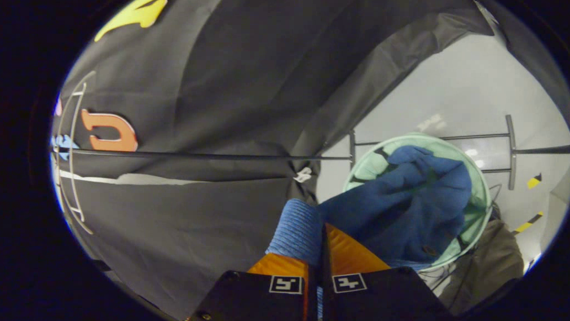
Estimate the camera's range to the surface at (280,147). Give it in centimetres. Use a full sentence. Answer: The estimated depth of the surface at (280,147) from the camera is 105.3 centimetres.
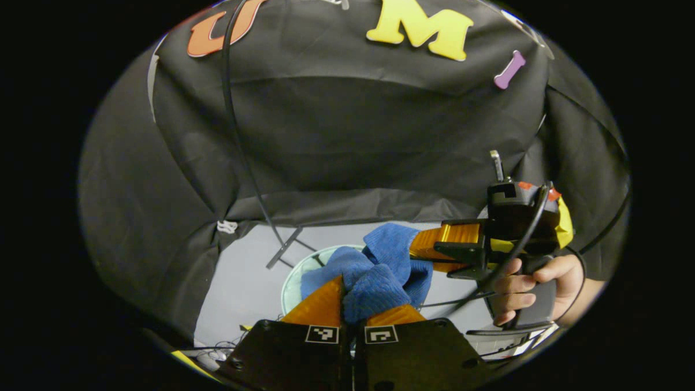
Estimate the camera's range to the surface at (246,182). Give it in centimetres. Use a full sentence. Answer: The estimated depth of the surface at (246,182) from the camera is 79.9 centimetres.
